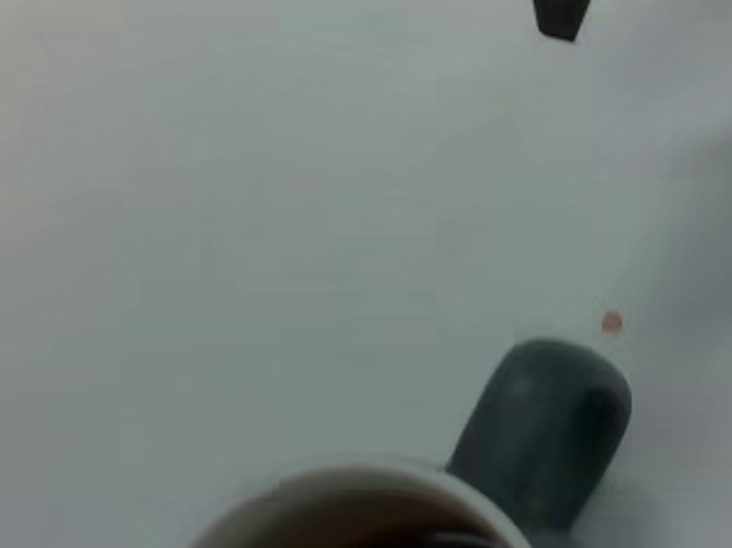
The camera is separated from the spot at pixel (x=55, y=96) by 405 mm.
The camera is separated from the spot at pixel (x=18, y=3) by 419 mm.
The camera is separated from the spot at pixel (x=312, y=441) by 353 mm.
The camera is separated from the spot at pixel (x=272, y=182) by 379 mm.
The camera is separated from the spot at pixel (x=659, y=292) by 343 mm.
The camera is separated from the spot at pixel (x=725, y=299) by 339 mm.
